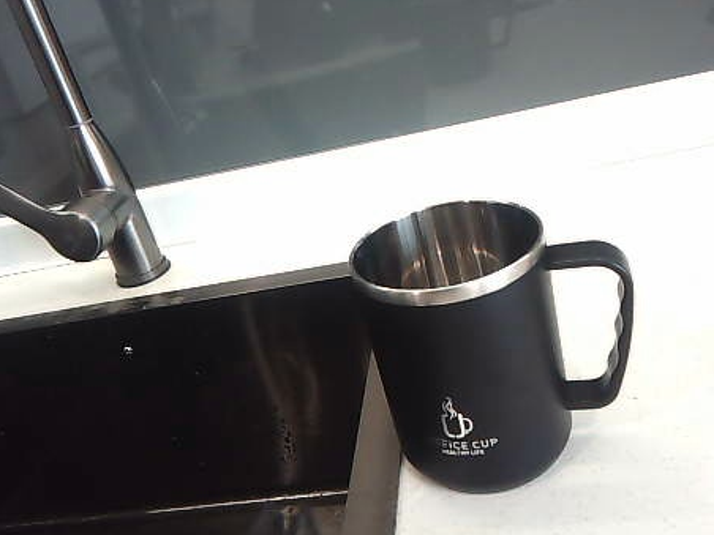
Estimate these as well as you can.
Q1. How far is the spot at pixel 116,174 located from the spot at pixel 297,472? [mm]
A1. roughly 290 mm

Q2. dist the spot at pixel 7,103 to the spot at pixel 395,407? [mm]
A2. roughly 516 mm

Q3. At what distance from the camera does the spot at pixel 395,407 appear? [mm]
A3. roughly 323 mm

